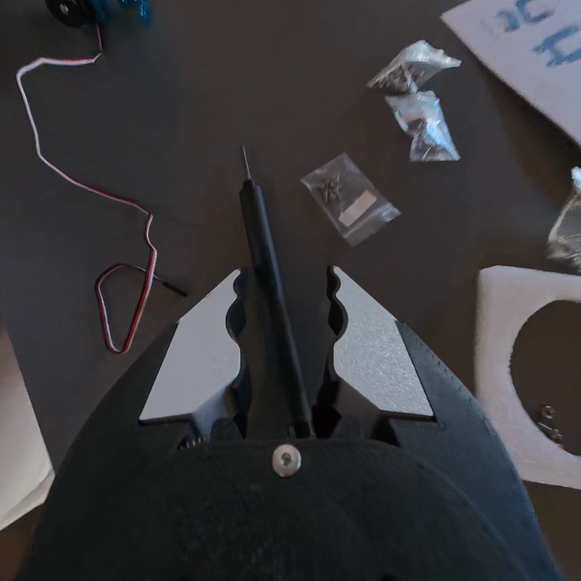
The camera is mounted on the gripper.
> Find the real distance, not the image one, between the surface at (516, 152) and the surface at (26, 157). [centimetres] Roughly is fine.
36 cm
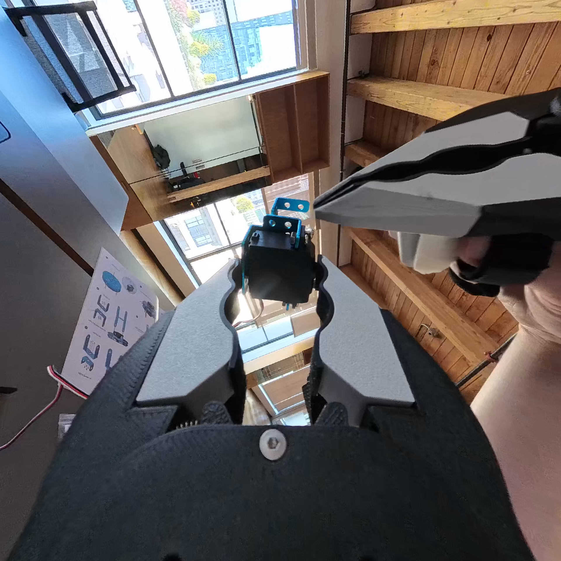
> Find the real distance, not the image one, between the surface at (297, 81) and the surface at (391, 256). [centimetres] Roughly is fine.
245 cm
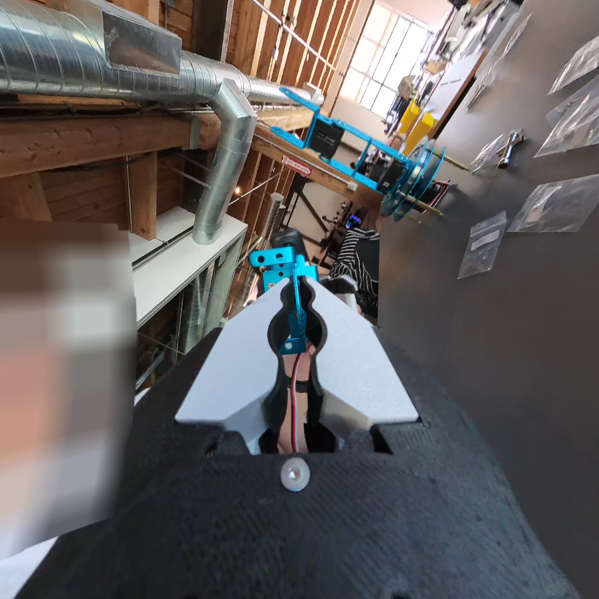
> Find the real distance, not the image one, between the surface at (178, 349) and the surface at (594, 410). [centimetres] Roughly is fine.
538 cm
